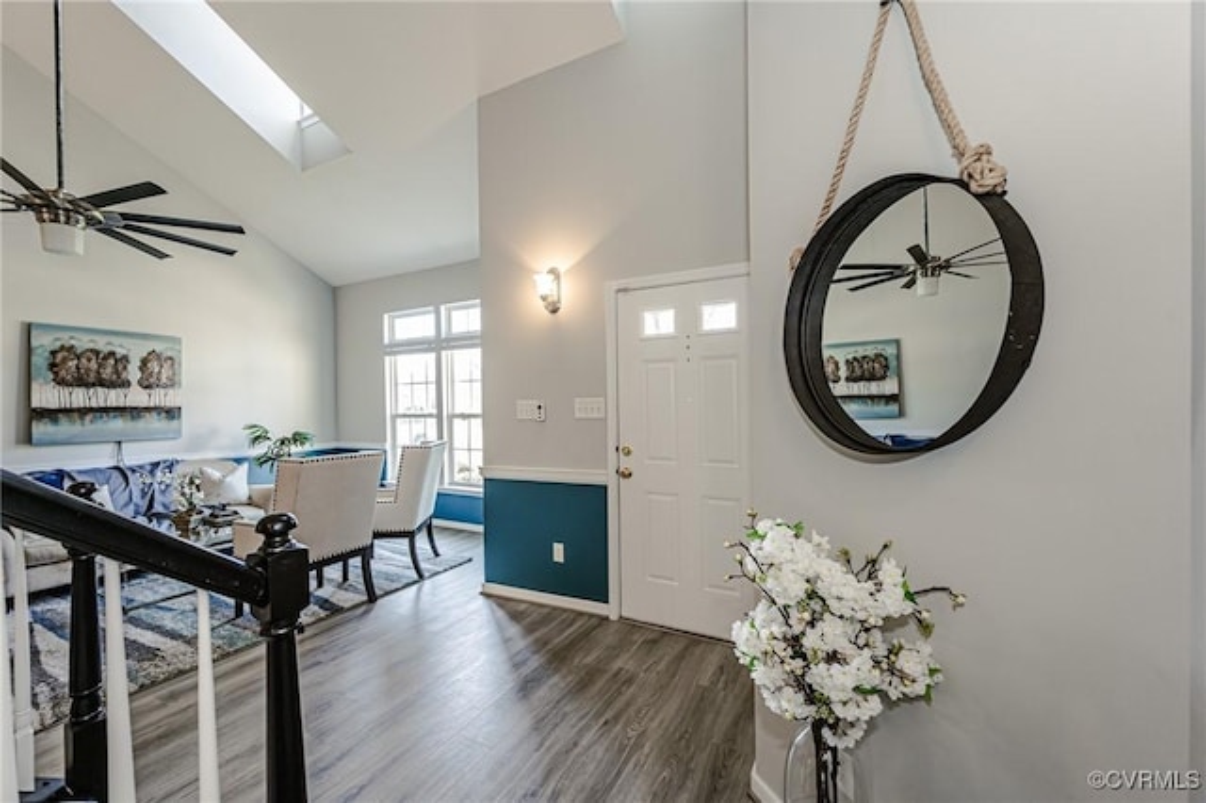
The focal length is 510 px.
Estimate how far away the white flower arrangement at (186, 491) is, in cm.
326.7
